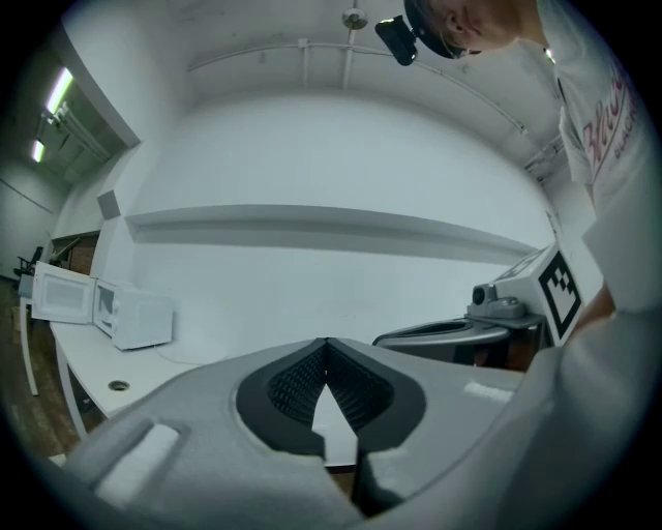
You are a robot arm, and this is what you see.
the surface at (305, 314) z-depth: 71.0 cm.
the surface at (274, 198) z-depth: 67.1 cm.
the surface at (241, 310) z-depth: 69.1 cm.
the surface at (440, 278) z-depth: 79.9 cm.
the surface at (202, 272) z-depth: 72.1 cm.
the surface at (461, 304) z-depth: 76.7 cm.
